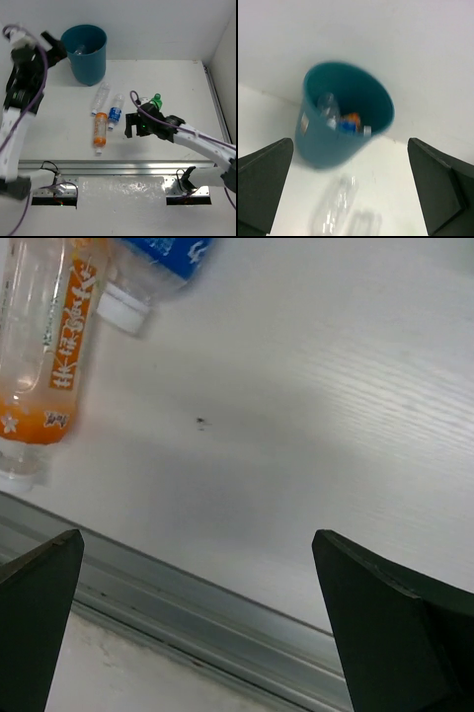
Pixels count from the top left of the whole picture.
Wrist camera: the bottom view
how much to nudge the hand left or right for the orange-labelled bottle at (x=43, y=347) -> Approximately 9.9cm to the left.
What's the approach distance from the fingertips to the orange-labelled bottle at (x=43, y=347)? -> 15.0cm ahead.
